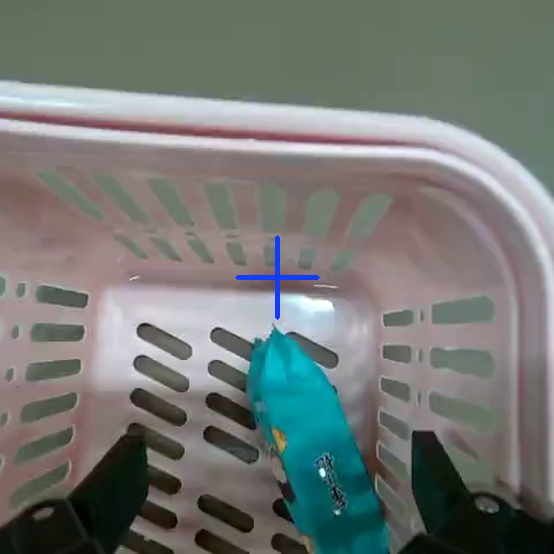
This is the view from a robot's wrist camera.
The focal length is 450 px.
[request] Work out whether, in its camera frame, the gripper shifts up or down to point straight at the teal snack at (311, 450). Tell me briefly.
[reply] Looks like down.
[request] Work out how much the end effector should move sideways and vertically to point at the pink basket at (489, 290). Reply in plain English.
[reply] 58 mm right and 56 mm up to line up with the pink basket at (489, 290).
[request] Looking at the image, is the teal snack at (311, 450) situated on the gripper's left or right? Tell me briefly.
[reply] From what I can see, right.
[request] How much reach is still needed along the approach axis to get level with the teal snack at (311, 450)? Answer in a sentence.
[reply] It's 46 mm.
